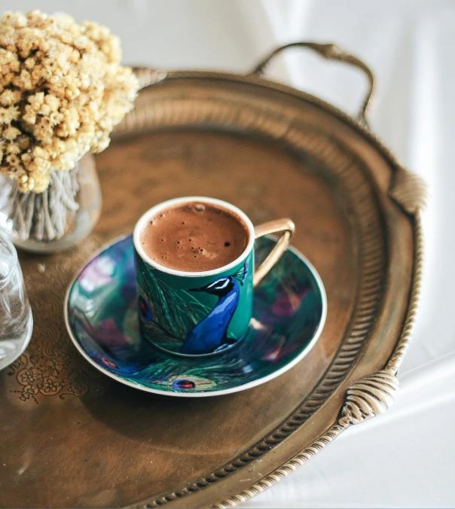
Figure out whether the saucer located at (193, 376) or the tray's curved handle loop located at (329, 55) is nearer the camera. The saucer
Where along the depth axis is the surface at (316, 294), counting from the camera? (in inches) 18.5 in
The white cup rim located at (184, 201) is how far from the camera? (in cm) 46.9 cm
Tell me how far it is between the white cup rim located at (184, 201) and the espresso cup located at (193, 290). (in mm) 61 mm
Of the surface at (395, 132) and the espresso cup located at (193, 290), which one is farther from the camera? The surface at (395, 132)
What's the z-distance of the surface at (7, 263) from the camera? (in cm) 43.8 cm
